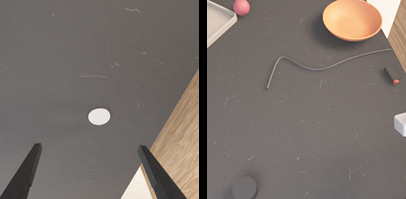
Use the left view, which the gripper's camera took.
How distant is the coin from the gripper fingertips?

Approx. 0.044 meters

